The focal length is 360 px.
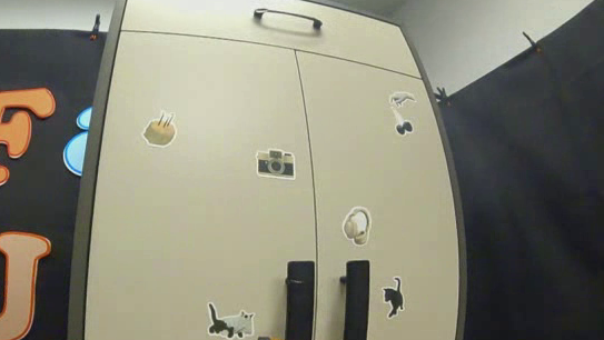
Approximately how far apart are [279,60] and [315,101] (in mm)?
87

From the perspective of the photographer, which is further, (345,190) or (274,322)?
(345,190)

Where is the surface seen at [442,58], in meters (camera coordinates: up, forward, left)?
(0.751, 2.003, -0.926)

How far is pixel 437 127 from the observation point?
574mm

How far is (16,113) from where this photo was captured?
633 mm

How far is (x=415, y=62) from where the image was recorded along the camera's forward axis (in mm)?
628

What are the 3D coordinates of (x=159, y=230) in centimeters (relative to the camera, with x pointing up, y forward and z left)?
(-7.2, 34.1, 14.5)

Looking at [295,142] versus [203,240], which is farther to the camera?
[295,142]

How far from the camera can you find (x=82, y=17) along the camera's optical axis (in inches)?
55.36

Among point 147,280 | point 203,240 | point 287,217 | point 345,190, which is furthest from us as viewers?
point 345,190

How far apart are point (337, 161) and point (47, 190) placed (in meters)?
0.613

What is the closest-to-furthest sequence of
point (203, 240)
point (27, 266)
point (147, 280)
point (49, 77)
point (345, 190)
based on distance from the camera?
1. point (147, 280)
2. point (203, 240)
3. point (345, 190)
4. point (27, 266)
5. point (49, 77)

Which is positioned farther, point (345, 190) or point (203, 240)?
point (345, 190)

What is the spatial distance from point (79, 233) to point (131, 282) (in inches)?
3.15

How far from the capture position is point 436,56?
2.046 m

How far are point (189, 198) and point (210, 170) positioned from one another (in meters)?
0.045

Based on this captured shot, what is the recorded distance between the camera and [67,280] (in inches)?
23.10

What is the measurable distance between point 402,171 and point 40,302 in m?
0.745

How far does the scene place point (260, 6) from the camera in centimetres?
55.0

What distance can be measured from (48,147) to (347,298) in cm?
72.1

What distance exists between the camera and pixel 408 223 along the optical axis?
0.483m

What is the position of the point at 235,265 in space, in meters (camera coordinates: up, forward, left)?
(-0.115, 0.364, 0.067)

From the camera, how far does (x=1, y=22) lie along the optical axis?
1.168 metres
